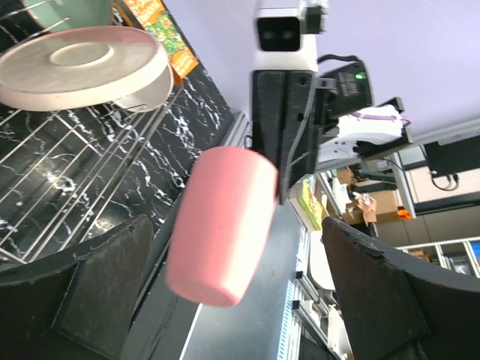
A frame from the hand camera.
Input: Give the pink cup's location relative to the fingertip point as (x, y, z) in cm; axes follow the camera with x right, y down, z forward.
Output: [-0.7, -0.3, 5.2]
